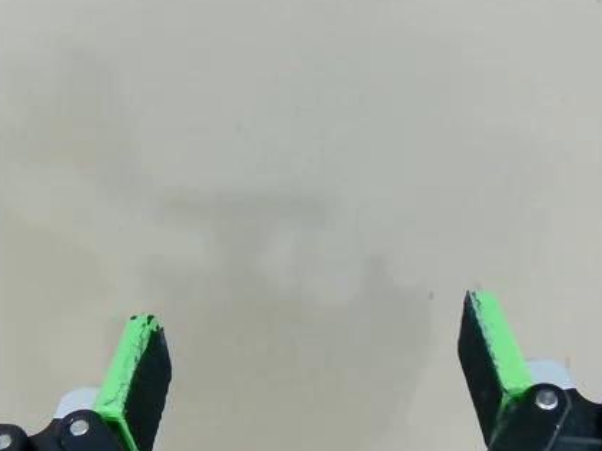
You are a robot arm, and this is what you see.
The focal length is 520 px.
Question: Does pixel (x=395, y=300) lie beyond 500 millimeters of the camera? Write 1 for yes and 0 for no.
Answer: 0

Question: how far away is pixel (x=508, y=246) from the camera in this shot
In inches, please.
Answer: 10.6

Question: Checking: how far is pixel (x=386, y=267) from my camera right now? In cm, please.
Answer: 25.8

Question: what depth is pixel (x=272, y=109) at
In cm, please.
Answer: 25.2

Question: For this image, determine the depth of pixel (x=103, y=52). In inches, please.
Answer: 9.4

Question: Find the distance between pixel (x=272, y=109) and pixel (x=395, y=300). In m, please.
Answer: 0.114

